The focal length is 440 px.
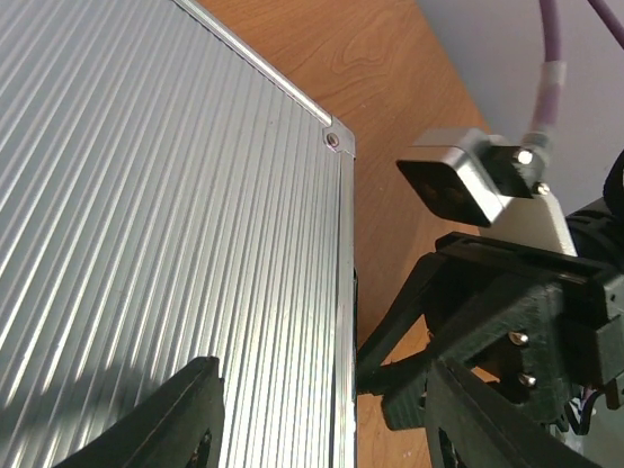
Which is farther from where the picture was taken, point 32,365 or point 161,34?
point 161,34

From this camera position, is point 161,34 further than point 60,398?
Yes

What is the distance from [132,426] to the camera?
64mm

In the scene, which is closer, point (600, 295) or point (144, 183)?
point (144, 183)

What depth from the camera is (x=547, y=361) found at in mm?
176

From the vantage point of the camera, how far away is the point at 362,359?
202mm

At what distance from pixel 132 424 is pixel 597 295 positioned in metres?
0.171

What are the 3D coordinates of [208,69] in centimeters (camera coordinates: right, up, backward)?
(-3.3, 5.3, -14.2)

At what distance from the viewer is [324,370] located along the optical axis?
5.23 inches

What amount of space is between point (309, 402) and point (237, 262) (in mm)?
44

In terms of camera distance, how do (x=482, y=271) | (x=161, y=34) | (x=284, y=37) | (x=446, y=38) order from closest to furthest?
(x=161, y=34)
(x=482, y=271)
(x=284, y=37)
(x=446, y=38)

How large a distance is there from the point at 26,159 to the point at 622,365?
0.214 metres

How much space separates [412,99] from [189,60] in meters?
0.344

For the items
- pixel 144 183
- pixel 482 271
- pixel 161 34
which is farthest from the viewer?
pixel 482 271

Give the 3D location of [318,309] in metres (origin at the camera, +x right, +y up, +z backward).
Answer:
(0.002, -0.024, -0.140)

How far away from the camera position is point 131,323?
97 millimetres

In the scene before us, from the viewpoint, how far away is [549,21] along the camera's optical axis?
187mm

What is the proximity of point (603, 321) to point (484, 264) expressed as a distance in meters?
0.051

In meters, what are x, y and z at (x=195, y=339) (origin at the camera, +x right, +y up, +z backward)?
(-0.028, -0.025, -0.107)

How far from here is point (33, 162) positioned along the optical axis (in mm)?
97

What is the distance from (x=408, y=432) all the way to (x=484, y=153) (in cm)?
16.6

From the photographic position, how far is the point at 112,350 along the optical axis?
0.092 m

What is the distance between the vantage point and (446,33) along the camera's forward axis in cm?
63.3
